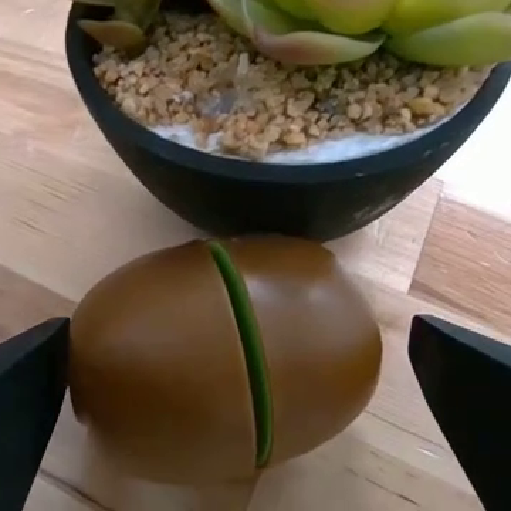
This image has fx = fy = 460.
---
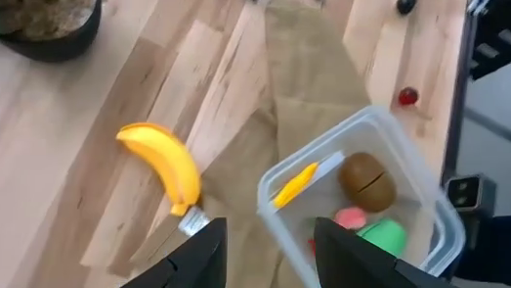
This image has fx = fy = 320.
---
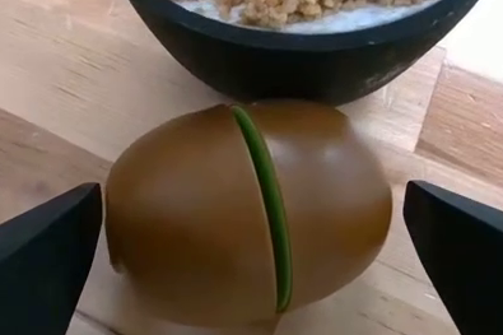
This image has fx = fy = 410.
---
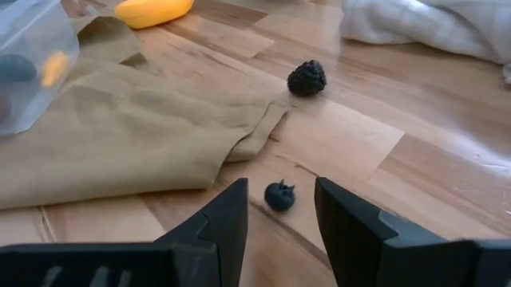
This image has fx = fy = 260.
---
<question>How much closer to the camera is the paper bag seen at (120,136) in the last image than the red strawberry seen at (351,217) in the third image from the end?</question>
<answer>15.1 cm</answer>
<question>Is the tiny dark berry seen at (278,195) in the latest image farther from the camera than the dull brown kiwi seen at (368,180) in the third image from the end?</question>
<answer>No</answer>
